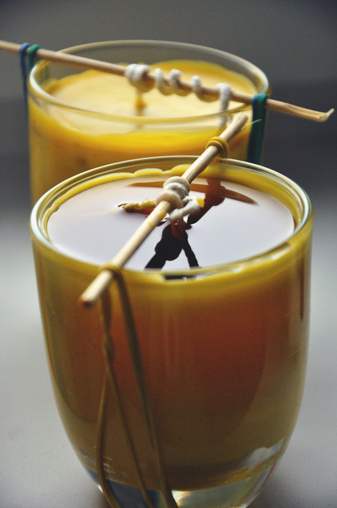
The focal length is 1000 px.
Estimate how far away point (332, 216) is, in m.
0.465
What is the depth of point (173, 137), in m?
0.311
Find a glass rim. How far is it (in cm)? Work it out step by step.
Position in the image: (173, 159)
Edges: (33, 210), (311, 214)
Span in pixels = √((311 - 33)² + (214 - 210)²) = 278 px
Physical span ≈ 7.2 cm
Distance from the camera = focal length · physical span / span in pixels = 1000 · 7.2 / 278 = 25.9 cm
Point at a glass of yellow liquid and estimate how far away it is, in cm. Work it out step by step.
Position in the image: (119, 114)
Edges: (30, 130), (265, 79)
Span in pixels = √((265 - 30)² + (130 - 79)²) = 240 px
Physical span ≈ 8.2 cm
Distance from the camera = focal length · physical span / span in pixels = 1000 · 8.2 / 240 = 34.2 cm
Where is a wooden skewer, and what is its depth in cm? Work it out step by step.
Position in the image: (155, 217)
Edges: (82, 304), (243, 113)
Span in pixels = √((243 - 82)² + (304 - 113)²) = 250 px
Physical span ≈ 5.7 cm
Distance from the camera = focal length · physical span / span in pixels = 1000 · 5.7 / 250 = 22.8 cm
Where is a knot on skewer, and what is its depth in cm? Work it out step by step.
Position in the image: (174, 84)
Edges: (125, 73), (229, 97)
Span in pixels = √((229 - 125)² + (97 - 73)²) = 107 px
Physical span ≈ 3.7 cm
Distance from the camera = focal length · physical span / span in pixels = 1000 · 3.7 / 107 = 34.6 cm
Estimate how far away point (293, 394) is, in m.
0.259
